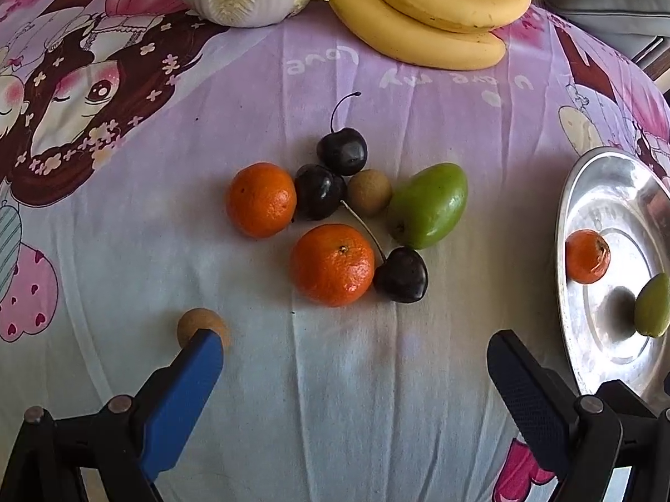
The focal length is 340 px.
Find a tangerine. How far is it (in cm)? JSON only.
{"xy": [331, 261], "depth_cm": 15.3}
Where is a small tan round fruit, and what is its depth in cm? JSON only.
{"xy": [368, 186], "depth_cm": 18.1}
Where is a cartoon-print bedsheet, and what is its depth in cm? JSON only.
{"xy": [77, 148], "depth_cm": 17.1}
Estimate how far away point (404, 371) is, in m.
0.17
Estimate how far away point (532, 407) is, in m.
0.08
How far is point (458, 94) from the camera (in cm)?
23.6
